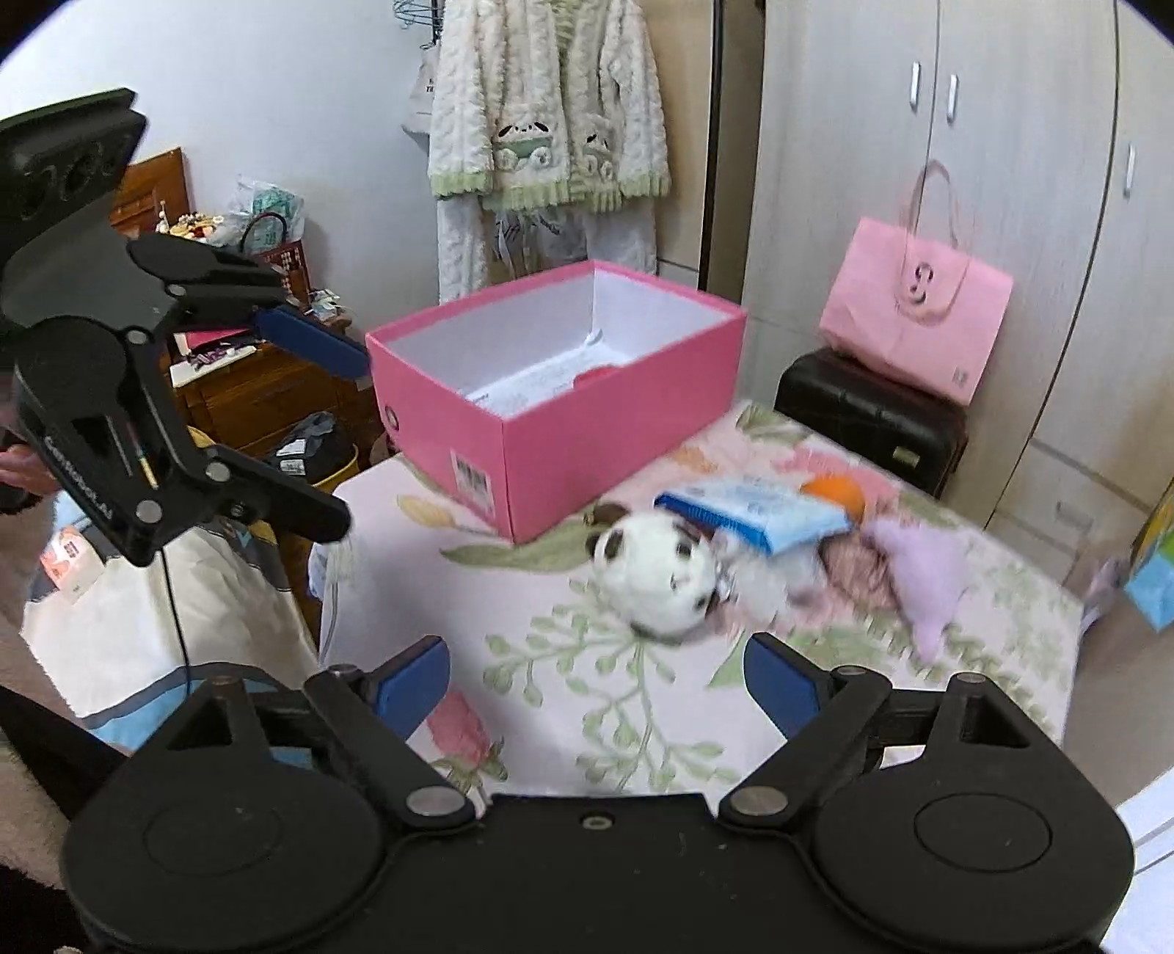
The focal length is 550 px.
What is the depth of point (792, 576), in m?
0.329
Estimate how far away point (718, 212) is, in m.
1.174
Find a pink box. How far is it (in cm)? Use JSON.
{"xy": [557, 410], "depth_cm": 34.8}
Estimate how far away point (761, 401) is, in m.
1.238
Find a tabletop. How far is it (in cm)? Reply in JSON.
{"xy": [602, 704], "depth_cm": 30.6}
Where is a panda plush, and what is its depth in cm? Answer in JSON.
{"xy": [656, 577], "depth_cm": 30.0}
